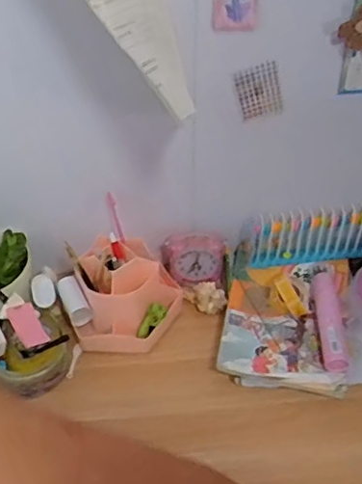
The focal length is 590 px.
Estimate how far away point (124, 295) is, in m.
0.859
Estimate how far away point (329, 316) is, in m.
0.875
